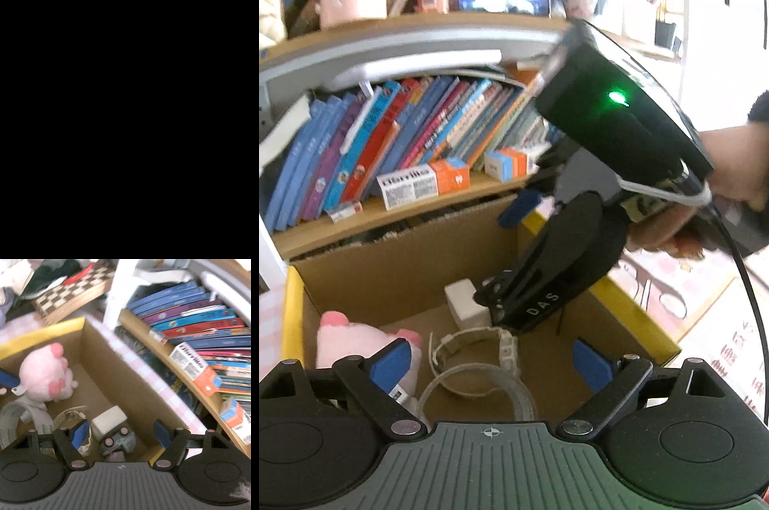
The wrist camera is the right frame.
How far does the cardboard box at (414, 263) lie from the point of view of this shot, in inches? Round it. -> about 11 inches
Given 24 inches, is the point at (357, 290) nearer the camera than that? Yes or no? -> yes
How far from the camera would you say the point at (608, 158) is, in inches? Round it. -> about 4 inches
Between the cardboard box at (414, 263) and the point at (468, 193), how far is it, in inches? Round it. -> about 9 inches
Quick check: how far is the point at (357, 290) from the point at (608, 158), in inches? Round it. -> about 10 inches
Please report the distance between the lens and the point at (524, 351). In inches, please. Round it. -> about 11 inches
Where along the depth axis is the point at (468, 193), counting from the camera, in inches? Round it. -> about 19 inches
